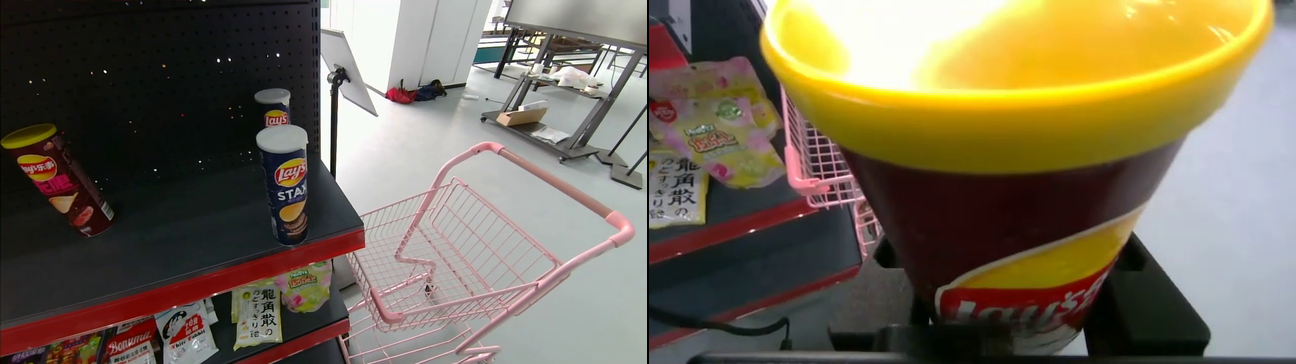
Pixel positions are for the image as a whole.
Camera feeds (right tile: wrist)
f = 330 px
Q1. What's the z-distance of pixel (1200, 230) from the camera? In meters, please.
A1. About 1.330 meters

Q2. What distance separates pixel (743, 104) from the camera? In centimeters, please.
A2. About 57.0 centimeters

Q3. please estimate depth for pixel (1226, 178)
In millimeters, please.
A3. About 1448 millimeters

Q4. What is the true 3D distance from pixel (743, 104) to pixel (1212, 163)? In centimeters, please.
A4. About 171.5 centimeters

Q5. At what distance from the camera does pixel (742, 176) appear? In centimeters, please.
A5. About 66.5 centimeters

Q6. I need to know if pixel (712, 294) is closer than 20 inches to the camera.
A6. Nope

